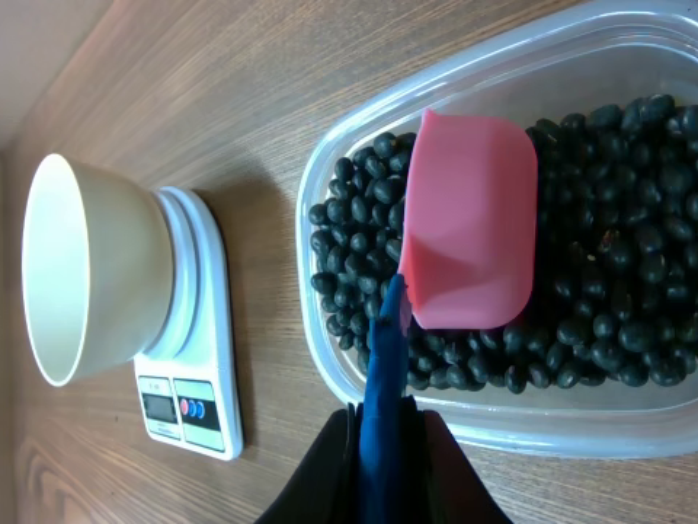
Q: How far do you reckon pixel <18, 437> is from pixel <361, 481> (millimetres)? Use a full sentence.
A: Pixel <18, 437> and pixel <361, 481> are 1119 mm apart.
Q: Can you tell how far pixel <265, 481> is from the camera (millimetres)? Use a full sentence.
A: The photo places pixel <265, 481> at a depth of 350 mm.
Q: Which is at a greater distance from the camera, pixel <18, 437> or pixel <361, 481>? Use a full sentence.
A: Looking at pixel <18, 437> and pixel <361, 481>, the one further back is pixel <18, 437>.
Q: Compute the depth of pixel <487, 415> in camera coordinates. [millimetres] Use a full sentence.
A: Pixel <487, 415> sits 144 mm from the camera.
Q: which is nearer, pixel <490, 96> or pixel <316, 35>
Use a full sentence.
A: Of the two, pixel <490, 96> and pixel <316, 35>, the one nearest the camera is pixel <490, 96>.
